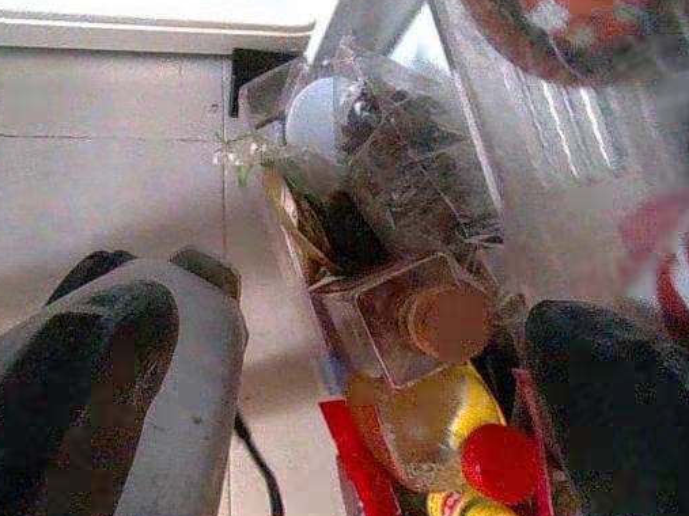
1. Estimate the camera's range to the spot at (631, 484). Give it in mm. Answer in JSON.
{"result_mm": 74}
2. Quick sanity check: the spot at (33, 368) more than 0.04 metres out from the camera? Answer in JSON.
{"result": true}
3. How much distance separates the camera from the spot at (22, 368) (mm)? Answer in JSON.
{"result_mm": 65}
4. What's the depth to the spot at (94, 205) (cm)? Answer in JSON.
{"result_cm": 55.7}
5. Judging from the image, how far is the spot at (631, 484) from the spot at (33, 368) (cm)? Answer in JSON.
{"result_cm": 7.8}
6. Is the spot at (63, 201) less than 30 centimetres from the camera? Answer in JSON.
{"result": false}
